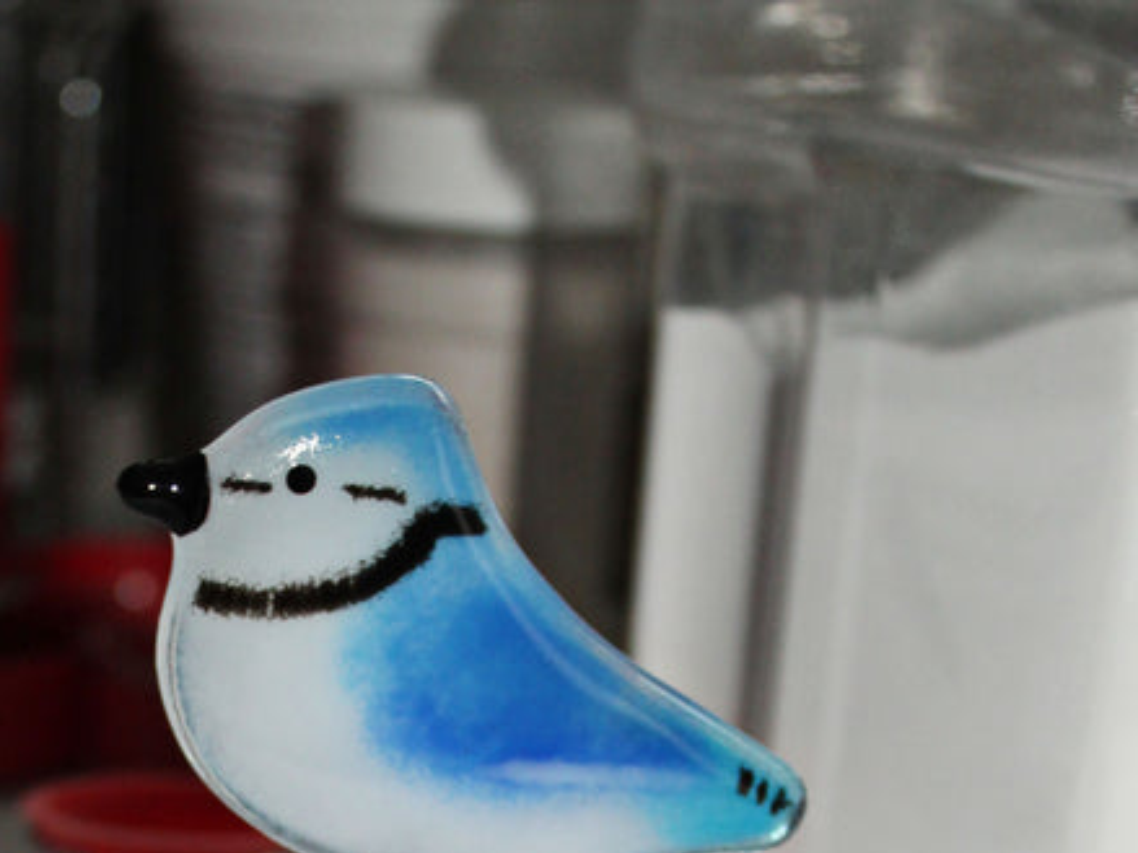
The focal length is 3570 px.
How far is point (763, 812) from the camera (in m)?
0.533
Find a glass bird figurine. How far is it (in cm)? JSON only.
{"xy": [418, 667], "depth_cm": 52.8}
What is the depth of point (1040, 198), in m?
0.608
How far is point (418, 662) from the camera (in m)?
0.527
